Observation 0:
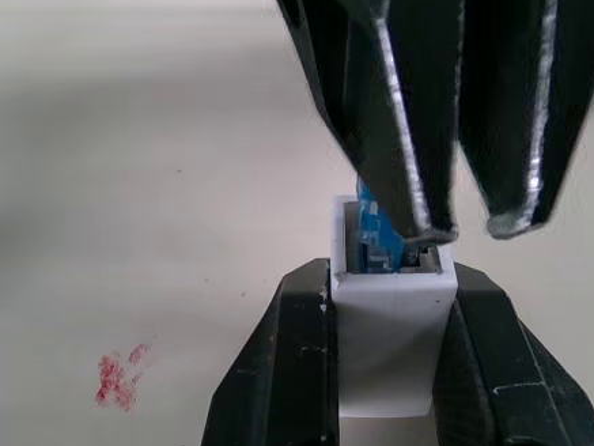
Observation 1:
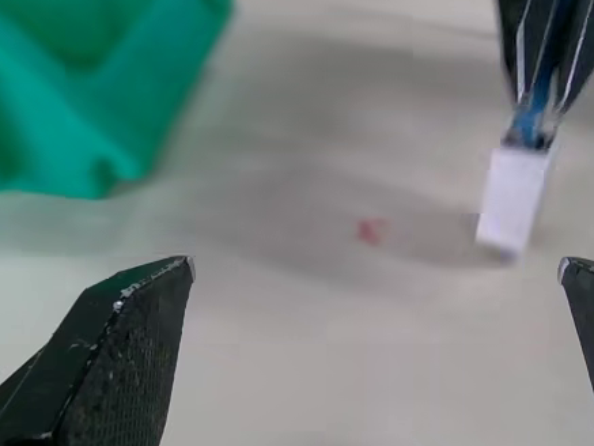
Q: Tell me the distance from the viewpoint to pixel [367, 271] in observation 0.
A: Roughly 8.1 cm
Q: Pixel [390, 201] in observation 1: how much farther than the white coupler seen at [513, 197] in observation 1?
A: Roughly 3.1 cm
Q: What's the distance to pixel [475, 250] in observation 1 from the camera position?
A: Roughly 17.3 cm
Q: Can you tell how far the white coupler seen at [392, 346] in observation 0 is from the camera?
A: Roughly 8.1 cm
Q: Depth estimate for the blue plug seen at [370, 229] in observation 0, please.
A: Roughly 8.1 cm
